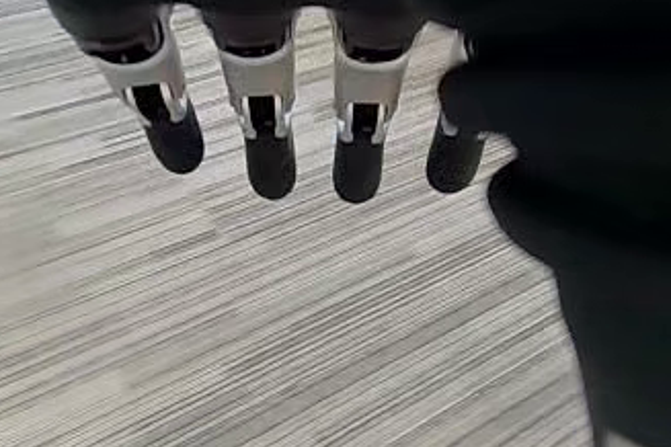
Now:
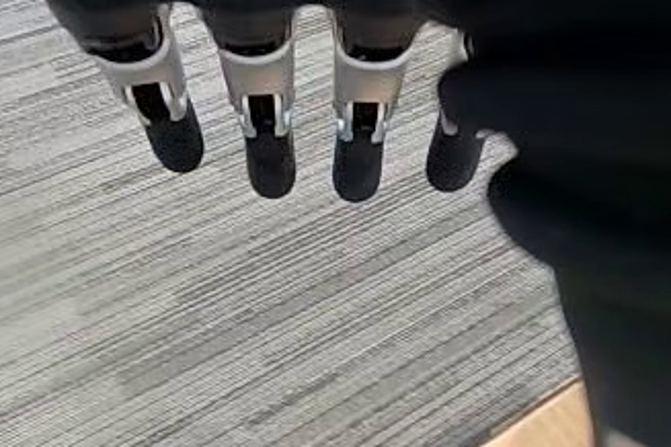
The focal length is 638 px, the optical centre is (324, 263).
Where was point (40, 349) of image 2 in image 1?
[85, 425]
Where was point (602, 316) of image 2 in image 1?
on the gripper
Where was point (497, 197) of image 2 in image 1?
on the gripper
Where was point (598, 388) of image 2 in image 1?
on the gripper
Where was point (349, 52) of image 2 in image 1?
on the gripper
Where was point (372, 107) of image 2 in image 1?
on the gripper
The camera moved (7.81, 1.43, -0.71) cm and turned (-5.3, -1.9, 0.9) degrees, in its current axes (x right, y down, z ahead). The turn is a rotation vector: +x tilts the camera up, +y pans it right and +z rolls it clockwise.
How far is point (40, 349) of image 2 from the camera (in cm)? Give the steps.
In image 1: (85, 425)
Lens distortion: small
Without the rotation = (85, 425) rotated by (5.3, 1.9, -0.9) degrees = (115, 365)
Shift in x = 115 - 40 = 75 px
Pixels from centre = 115 - 324 = -209 px
Depth = (focal length * move right - pixels from centre * move ahead) / shift = (638 * 7.81 - (-209) * (-0.71)) / 75 = (4982.78 - 148.39) / 75 = 4834.39 / 75 = 64.5 cm
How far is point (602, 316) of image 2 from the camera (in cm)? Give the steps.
In image 1: it moves with the camera, so can't triangulate
Estimated depth ≈ 6.2 cm
